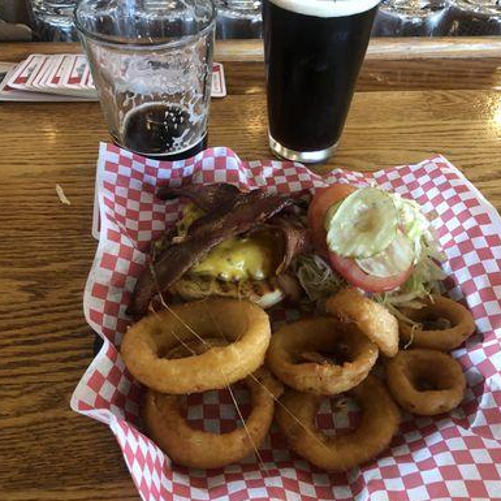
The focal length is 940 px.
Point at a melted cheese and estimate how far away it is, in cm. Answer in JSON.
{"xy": [233, 254], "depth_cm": 66.9}
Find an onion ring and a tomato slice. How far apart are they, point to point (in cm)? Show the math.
Onion ring: at (193, 328), depth: about 65.1 cm
Tomato slice: at (380, 266), depth: about 66.4 cm
Difference across the image: about 13.8 cm
Depth difference = 66.4 - 65.1 = 1.3 cm
Straight-line distance = sqrt(difference across the image^2 + depth difference^2) = sqrt(13.8^2 + 1.3^2) = 13.9 cm
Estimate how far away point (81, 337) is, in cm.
65.9
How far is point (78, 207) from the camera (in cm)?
76.2
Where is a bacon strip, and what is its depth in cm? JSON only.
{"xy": [203, 241], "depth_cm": 65.0}
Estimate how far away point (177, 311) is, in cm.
64.9
